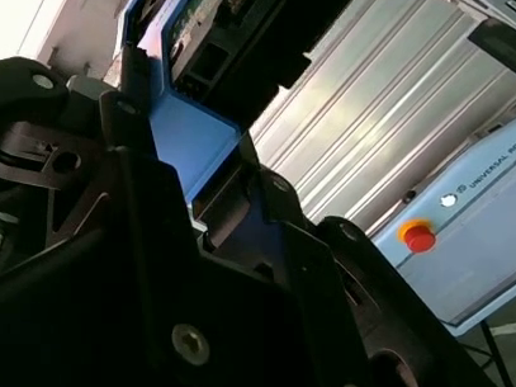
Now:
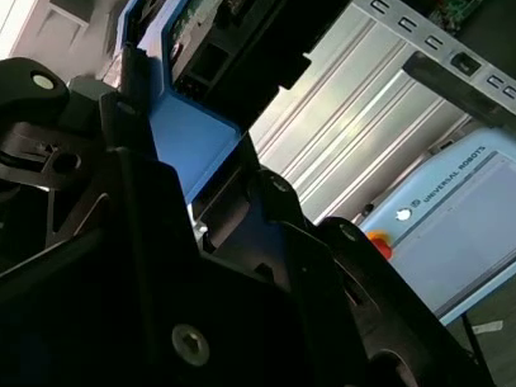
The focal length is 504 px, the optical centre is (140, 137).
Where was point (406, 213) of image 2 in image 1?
[451, 199]
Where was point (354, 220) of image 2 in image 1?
[392, 208]
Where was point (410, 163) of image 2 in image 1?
[454, 148]
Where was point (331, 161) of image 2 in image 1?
[373, 146]
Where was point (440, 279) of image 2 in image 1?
[482, 270]
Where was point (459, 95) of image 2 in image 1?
out of view
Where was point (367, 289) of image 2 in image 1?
on the gripper
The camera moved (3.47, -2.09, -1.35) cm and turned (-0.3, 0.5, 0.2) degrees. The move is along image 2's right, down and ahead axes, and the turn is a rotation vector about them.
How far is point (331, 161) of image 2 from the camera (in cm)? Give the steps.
In image 1: (373, 146)
Lens distortion: small
Corrected for the turn = (373, 146) rotated by (0.3, -0.5, -0.2) degrees = (368, 143)
Parallax in x = 368 - 331 = 37 px
Pixels from centre = 368 - 140 = 228 px
Depth = (focal length * move right - pixels from centre * move ahead) / parallax = (504 * 3.47 - 228 * (-1.35)) / 37 = (1748.88 - (-307.8)) / 37 = 2056.68 / 37 = 55.6 cm
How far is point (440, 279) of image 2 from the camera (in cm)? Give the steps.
In image 1: (482, 270)
Lens distortion: small
Corrected for the turn = (482, 270) rotated by (0.3, -0.5, -0.2) degrees = (476, 265)
Parallax in x = 476 - 440 = 36 px
Pixels from centre = 476 - 140 = 336 px
Depth = (focal length * move right - pixels from centre * move ahead) / parallax = (504 * 3.47 - 336 * (-1.35)) / 36 = (1748.88 - (-453.6)) / 36 = 2202.48 / 36 = 61.2 cm
